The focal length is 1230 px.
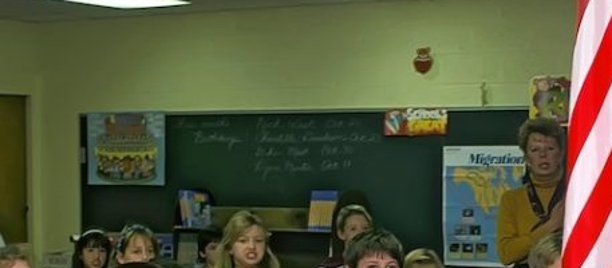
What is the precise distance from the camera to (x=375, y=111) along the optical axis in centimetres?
833

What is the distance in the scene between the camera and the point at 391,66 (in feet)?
27.1

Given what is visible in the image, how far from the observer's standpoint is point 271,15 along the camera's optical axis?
8624 mm

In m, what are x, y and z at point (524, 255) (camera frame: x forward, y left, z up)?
(5.33, -0.94, -0.53)

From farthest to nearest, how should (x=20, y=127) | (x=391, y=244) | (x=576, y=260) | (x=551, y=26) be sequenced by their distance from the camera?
(x=20, y=127), (x=551, y=26), (x=391, y=244), (x=576, y=260)

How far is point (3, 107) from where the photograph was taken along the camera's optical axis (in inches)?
367

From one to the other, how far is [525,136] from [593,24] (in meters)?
3.29

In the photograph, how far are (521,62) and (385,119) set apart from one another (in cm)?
100

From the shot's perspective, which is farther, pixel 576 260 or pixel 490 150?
pixel 490 150

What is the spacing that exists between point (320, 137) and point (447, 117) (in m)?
0.94

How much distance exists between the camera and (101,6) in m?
8.38

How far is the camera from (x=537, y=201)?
17.7ft

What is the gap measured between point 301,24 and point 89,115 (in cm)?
189

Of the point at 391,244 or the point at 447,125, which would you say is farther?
the point at 447,125

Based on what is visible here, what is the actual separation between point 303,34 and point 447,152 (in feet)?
4.34

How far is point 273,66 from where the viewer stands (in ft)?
28.3

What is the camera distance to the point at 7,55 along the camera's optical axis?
365 inches

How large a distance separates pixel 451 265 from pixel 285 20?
2051 millimetres

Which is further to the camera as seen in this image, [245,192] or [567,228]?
[245,192]

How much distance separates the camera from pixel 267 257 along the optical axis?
5.16 m

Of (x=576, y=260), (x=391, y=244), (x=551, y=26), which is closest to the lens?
(x=576, y=260)

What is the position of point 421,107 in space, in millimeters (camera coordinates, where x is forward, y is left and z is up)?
(8166, -758, 170)

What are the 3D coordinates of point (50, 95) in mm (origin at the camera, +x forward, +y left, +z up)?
(9511, 1995, 298)
